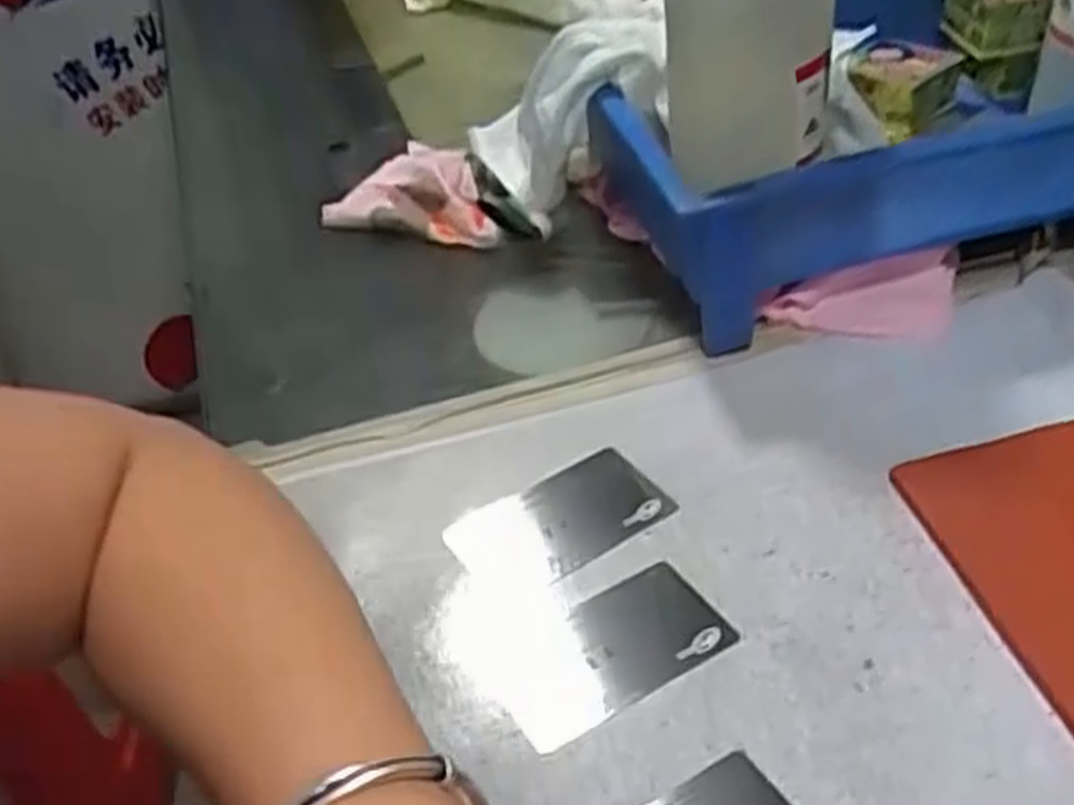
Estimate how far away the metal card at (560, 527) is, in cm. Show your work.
Edges: (465, 571), (654, 482)
True span ≈ 8.7 cm
Span in pixels = sqrt((654 - 465)^2 + (571 - 482)^2) = 209 px
Focal length ≈ 1070 px
Depth = focal length * true span / span in pixels = 1070 * 8.7 / 209 = 44.5 cm
